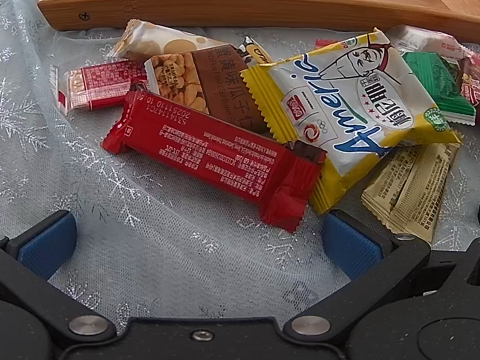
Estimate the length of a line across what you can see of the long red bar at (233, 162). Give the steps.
Real size ≈ 8.8 cm
Endpoints: (121, 117), (311, 194)
Size in pixels = sqrt((311 - 121)^2 + (194 - 117)^2) = 205 px
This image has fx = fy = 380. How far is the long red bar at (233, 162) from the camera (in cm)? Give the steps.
Distance from the camera = focal length * real size / size in pixels = 380 * 8.8 / 205 = 16.3 cm
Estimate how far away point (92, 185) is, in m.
0.145
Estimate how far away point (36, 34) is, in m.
0.228
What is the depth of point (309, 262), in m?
0.135
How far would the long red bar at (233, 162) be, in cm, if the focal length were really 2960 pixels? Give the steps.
Distance from the camera = focal length * real size / size in pixels = 2960 * 8.8 / 205 = 127.1 cm
